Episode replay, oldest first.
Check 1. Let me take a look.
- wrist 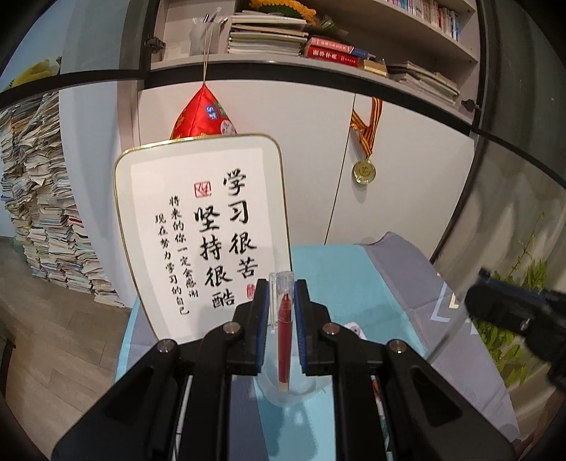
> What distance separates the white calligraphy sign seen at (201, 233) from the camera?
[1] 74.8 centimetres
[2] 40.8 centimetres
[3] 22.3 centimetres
[3] 22.3 centimetres
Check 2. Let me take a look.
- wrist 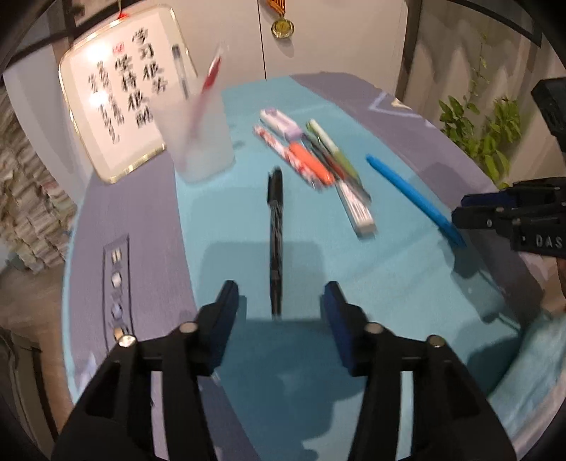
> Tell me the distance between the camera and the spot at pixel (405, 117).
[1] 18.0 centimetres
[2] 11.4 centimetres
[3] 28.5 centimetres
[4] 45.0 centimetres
[3] 28.5 centimetres
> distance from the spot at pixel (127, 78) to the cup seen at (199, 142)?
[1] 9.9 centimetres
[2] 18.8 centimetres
[2] 18.8 centimetres
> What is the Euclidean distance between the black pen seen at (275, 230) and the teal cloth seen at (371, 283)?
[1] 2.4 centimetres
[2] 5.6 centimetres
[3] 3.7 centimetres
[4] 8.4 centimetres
[4] 8.4 centimetres
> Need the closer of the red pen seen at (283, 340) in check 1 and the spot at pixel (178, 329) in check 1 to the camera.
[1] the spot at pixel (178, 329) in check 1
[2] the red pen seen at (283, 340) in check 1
[2] the red pen seen at (283, 340) in check 1
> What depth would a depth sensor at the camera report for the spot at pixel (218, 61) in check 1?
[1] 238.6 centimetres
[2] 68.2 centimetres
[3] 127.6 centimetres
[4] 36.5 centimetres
[4] 36.5 centimetres
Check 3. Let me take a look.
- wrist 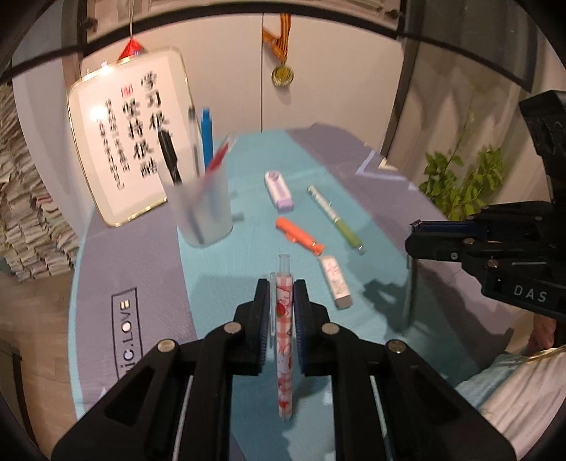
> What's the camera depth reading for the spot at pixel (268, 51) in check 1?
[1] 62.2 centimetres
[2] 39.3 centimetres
[2] 39.3 centimetres
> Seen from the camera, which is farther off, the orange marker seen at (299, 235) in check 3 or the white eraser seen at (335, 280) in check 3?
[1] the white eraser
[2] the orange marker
[2] the orange marker
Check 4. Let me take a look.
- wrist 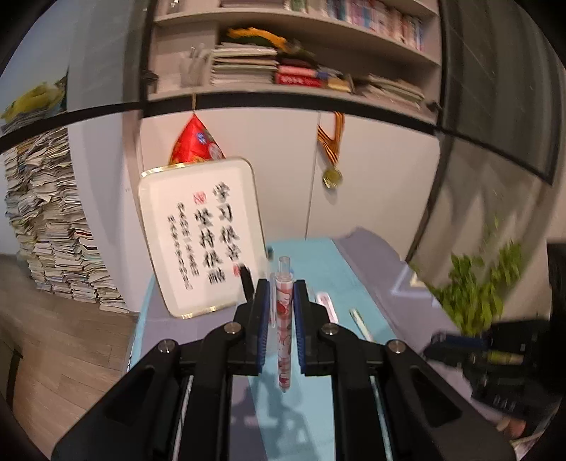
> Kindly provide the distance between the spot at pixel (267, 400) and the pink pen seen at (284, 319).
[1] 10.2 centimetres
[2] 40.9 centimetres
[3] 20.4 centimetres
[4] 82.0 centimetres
[3] 20.4 centimetres
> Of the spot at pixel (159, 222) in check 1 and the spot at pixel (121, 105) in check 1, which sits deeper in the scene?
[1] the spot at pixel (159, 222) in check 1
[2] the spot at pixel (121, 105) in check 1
[2] the spot at pixel (121, 105) in check 1
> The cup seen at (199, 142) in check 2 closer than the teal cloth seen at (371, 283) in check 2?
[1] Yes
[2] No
[2] No
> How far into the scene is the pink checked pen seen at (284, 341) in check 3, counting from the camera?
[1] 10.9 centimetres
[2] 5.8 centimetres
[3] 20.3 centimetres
[1] 10.9 centimetres
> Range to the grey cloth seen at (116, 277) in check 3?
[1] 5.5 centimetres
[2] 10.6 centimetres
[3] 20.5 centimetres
[3] 20.5 centimetres
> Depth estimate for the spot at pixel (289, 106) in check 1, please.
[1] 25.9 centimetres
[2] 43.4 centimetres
[2] 43.4 centimetres
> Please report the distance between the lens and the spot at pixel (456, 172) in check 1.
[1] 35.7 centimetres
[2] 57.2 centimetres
[2] 57.2 centimetres
